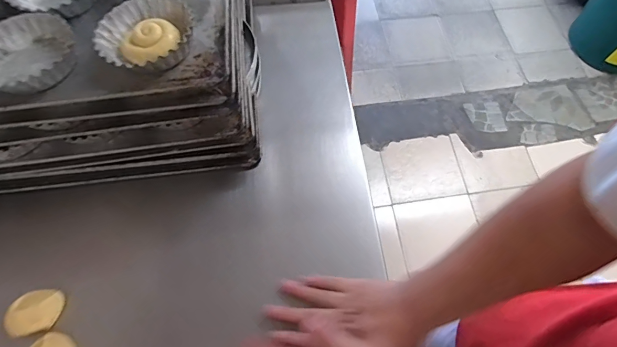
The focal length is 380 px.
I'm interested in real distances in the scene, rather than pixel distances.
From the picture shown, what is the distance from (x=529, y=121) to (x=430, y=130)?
43.3cm

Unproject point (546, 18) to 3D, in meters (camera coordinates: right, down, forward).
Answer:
(1.216, -0.788, 1.818)

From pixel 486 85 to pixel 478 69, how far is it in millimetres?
87

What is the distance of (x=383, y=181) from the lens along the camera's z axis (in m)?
1.438

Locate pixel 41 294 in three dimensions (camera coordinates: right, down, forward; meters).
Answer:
(-0.319, 0.144, 0.488)

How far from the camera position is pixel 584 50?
5.763 feet

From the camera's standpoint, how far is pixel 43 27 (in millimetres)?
438

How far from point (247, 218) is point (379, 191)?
0.889 metres

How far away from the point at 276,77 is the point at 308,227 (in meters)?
0.256

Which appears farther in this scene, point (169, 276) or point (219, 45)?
point (169, 276)

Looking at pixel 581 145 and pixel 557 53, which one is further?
pixel 557 53

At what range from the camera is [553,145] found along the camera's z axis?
4.852ft

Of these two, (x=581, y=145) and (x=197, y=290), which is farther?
(x=581, y=145)

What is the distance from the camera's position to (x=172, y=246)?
1.961ft

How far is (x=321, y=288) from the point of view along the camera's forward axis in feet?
1.566

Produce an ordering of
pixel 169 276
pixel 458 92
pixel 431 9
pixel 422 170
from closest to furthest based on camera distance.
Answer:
pixel 169 276, pixel 422 170, pixel 458 92, pixel 431 9

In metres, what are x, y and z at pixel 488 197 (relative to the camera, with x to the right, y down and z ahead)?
(0.699, 0.091, 1.435)

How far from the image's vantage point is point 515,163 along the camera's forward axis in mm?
1456

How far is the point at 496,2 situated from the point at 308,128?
193.9 cm

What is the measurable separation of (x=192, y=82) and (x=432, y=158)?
1258 millimetres

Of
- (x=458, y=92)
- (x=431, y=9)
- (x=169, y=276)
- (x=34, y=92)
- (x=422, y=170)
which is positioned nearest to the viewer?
(x=34, y=92)

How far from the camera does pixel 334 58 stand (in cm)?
66.6

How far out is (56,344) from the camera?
0.467m
